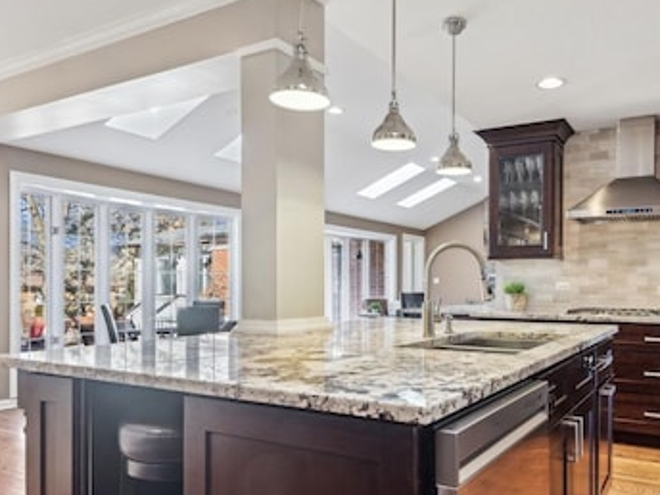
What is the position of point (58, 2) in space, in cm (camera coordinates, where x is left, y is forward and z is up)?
(125, 303, 114)

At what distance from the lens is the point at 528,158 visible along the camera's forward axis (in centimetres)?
456

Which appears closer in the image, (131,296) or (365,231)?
(131,296)

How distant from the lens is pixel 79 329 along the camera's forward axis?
6.16 metres

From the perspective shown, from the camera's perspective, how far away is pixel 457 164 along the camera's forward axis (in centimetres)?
307

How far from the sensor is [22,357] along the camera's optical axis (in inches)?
68.5

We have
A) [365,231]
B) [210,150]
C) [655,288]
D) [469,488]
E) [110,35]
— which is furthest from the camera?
[365,231]

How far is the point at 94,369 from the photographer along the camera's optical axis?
151cm

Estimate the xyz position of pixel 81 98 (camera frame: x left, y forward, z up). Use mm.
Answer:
(1318, 3423, 794)

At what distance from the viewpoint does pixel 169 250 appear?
706cm

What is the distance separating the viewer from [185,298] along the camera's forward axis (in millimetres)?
7113

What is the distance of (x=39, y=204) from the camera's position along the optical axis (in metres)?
5.98

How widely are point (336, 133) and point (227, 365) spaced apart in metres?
4.88

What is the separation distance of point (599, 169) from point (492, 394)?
3.87 metres

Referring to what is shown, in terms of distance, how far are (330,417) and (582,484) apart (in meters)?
1.37

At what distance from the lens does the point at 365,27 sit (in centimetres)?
308

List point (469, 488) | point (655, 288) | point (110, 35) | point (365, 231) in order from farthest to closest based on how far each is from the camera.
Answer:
point (365, 231)
point (655, 288)
point (110, 35)
point (469, 488)

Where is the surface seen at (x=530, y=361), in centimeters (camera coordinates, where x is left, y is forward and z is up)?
(-55, 142, -31)

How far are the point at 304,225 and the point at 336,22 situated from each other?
1.13 meters

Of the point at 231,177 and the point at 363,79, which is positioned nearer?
the point at 363,79

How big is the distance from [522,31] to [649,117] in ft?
5.96

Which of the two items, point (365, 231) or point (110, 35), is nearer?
point (110, 35)

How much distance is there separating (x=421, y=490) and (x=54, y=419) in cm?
116
